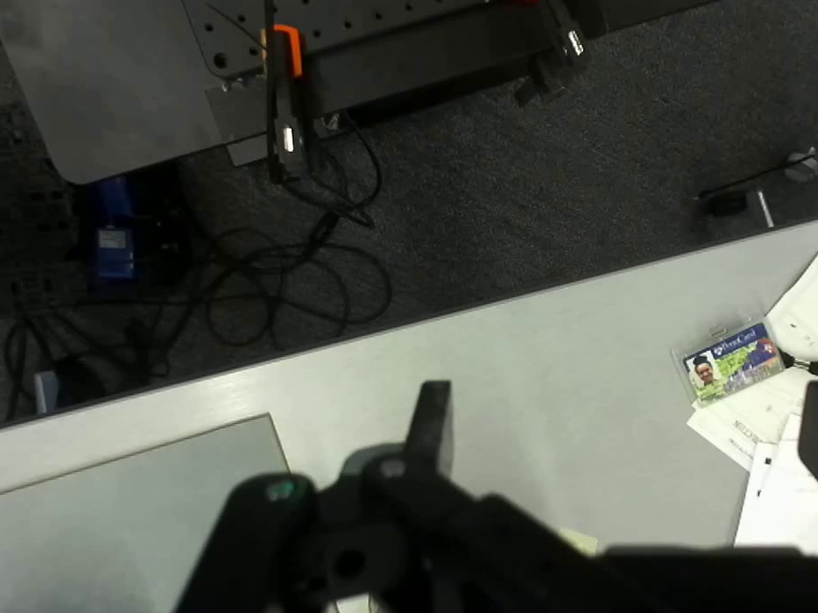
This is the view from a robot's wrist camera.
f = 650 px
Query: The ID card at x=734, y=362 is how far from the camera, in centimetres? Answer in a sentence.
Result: The distance between the lens and the ID card at x=734, y=362 is 63.0 cm.
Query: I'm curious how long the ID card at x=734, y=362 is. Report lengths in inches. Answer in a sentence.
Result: The longest side of the ID card at x=734, y=362 is approximately 3.5 in.
